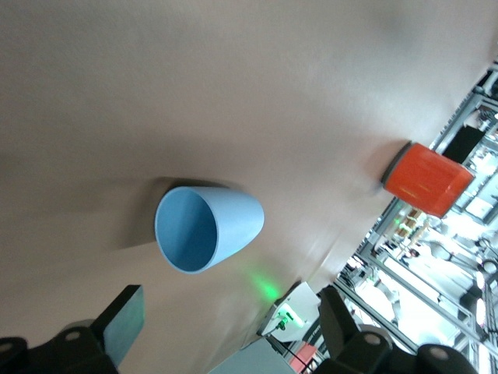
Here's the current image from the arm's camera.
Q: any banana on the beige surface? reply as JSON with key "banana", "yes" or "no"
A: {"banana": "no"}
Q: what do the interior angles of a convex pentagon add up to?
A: 540 degrees
Q: Does the cup at pixel x=207, y=227 appear on the left or right relative to the tool tip?
A: left
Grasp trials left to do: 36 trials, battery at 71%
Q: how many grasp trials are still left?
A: There are 36 trials left.
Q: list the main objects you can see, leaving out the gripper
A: I can see a light blue cup, an orange-red cup-shaped object, a white device with a green light, and metal framing in the background.
Q: By how much should the gripper move forward to bring its tips level with the cup at pixel x=207, y=227? [centimeters] Roughly is fine. Digits only.
A: 17
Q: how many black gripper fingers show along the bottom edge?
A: There are two gripper fingers in view.
